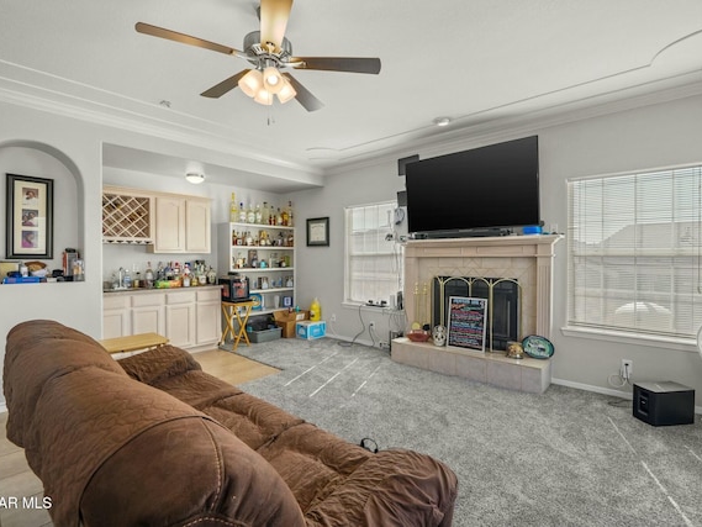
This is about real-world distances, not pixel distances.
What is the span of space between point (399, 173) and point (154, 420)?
14.9 ft

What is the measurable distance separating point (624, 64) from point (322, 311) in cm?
478

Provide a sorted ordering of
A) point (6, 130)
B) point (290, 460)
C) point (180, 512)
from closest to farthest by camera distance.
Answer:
point (180, 512) < point (290, 460) < point (6, 130)

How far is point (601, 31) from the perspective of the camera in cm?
228

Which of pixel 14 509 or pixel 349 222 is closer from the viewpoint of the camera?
pixel 14 509

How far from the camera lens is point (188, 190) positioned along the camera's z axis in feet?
17.4

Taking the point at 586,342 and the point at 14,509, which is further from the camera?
the point at 586,342

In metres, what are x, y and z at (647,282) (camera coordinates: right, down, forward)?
(2.70, 0.17, 3.19)

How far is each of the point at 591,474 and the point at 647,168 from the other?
104 inches

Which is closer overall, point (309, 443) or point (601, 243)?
point (309, 443)

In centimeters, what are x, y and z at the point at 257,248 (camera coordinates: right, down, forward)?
(-151, -24, 582)

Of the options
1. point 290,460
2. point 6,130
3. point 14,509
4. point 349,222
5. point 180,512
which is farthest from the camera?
point 349,222

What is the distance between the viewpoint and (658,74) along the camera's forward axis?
2.80 m

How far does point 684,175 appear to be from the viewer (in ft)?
9.89

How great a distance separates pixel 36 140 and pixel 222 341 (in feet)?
10.8

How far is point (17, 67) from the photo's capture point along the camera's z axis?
2761mm

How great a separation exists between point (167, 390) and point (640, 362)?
12.6ft

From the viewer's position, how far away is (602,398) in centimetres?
323

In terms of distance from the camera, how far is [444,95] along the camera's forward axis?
3212 mm

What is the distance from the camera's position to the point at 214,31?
2.33m

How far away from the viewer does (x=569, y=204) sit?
3.55 m

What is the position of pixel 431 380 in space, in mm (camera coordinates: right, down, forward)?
(846, 1230, 3735)

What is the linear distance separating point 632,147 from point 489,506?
10.7 ft
